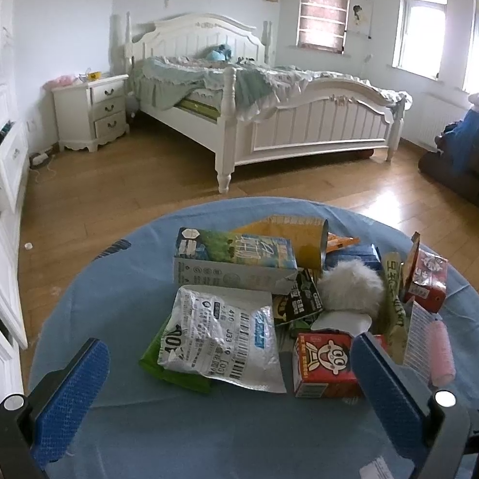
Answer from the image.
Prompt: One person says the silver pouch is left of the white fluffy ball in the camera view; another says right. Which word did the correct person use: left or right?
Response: Left.

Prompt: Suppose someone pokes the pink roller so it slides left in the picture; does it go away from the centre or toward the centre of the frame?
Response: Toward the centre.

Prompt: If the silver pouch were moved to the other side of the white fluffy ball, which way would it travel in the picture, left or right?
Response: Right.

